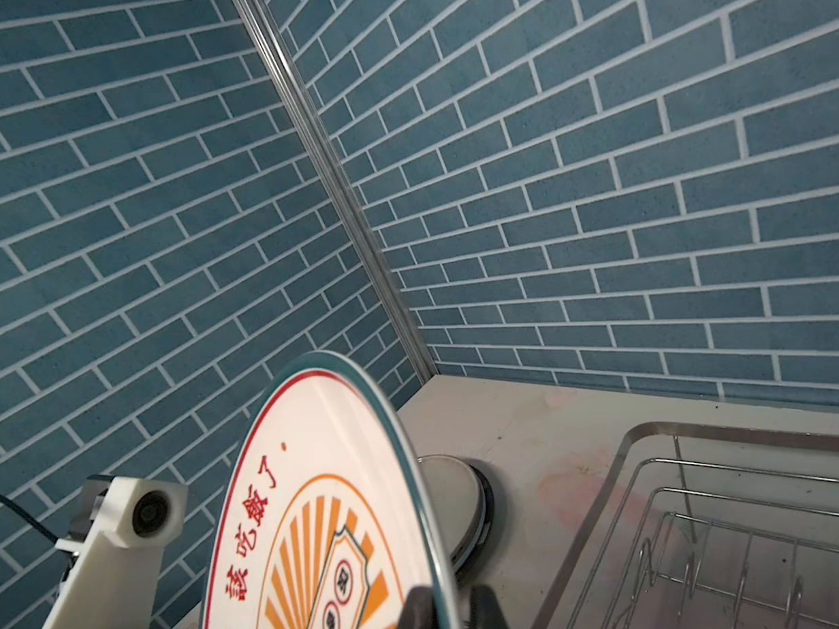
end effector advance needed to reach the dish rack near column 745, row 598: 184 mm
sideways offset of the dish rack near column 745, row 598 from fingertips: 246 mm right
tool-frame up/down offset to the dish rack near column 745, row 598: 251 mm down
